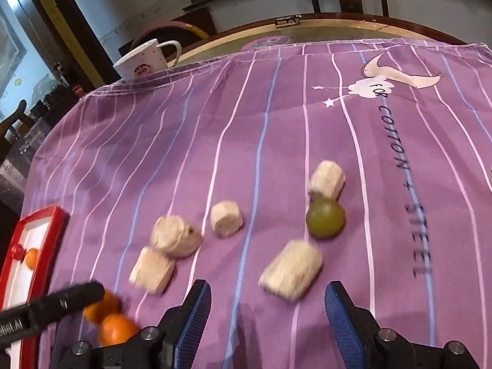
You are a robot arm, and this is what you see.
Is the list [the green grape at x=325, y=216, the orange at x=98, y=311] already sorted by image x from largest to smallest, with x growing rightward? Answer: Yes.
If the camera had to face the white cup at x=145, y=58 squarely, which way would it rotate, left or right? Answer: Left.
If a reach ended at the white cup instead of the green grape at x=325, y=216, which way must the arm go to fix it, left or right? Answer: Right.
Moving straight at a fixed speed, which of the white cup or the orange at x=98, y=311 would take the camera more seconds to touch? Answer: The white cup.
